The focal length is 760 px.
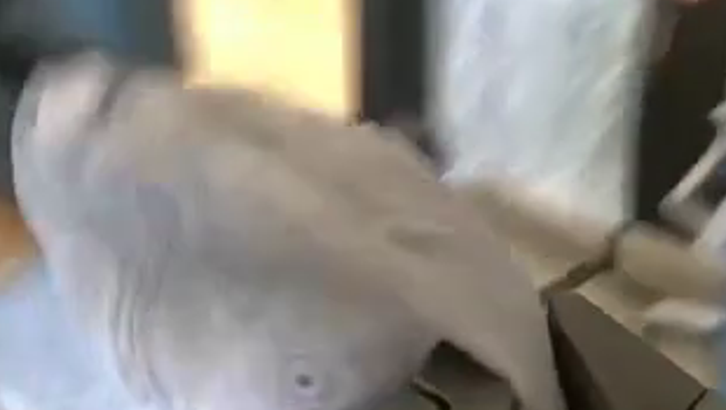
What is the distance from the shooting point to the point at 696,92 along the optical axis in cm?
205.1

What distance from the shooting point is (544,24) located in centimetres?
235.3

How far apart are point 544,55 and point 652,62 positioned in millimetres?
381

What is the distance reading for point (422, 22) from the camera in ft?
2.31

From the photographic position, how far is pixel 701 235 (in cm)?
164.8

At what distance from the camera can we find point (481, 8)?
8.198 ft

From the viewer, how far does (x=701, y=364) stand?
6.359 feet

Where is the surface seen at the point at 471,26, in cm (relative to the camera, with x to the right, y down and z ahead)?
(37.6, -60.8, 256.3)

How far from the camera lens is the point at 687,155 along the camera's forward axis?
7.067 feet

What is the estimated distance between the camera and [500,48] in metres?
2.52

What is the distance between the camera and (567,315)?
3.66 inches

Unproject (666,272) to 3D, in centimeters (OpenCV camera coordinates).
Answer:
(97.1, 21.9, 231.8)

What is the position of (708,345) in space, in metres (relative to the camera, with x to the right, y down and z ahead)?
(0.960, 0.393, 1.994)
